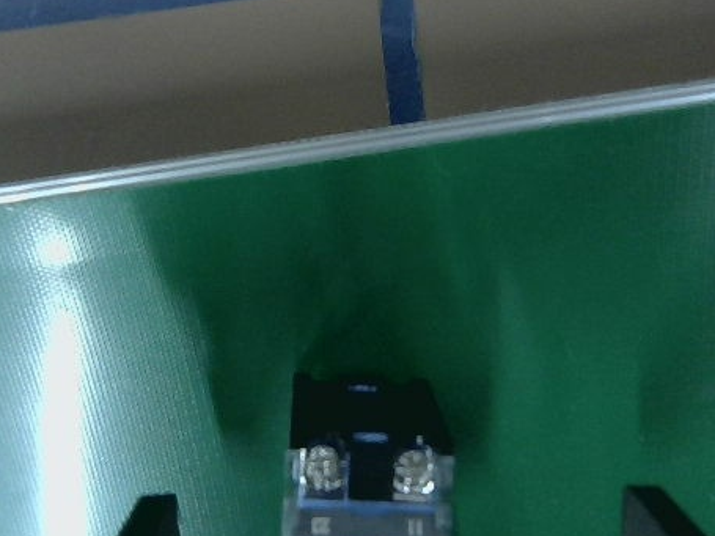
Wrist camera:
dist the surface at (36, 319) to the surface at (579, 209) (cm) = 11
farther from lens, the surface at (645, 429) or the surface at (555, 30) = surface at (555, 30)
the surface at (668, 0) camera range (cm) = 20
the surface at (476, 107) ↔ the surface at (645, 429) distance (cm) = 10
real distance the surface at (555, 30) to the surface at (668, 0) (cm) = 3
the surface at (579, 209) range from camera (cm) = 15
